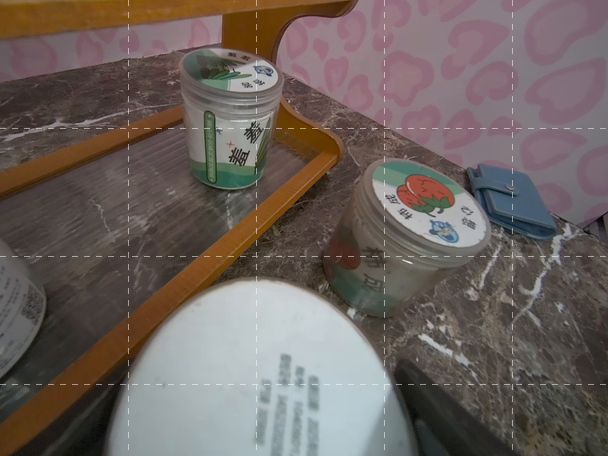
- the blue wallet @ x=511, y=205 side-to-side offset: right by 29.8 centimetres
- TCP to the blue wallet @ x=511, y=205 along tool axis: 22.5 centimetres
